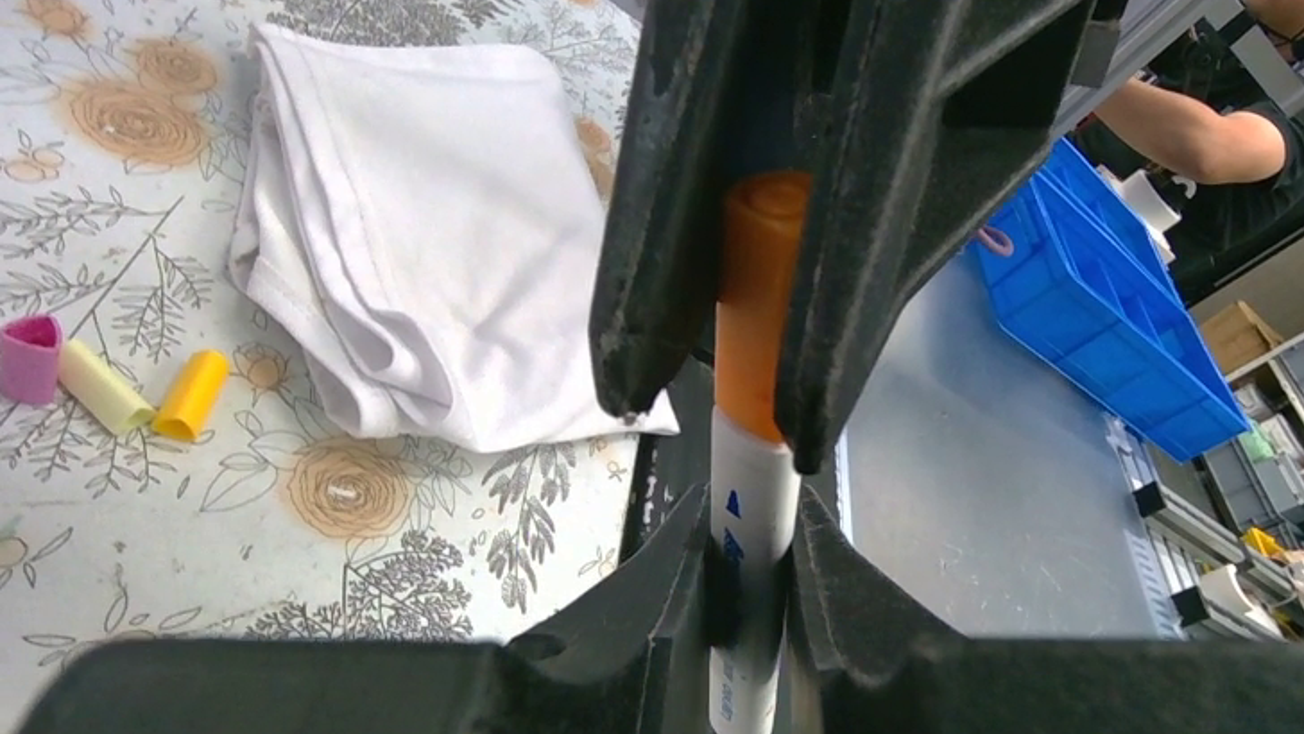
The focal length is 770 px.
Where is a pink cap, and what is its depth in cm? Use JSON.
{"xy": [34, 333], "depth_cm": 21.6}
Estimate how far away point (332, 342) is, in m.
0.276
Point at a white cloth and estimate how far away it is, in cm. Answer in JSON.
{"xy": [420, 213], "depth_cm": 33.0}
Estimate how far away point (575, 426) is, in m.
0.330
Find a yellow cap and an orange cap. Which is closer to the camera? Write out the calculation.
Yellow cap: pixel (197, 384), depth ≈ 24.9 cm
Orange cap: pixel (767, 199), depth ≈ 7.9 cm
Comparison: 7.9 < 24.9
Answer: orange cap
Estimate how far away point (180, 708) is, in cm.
3.2
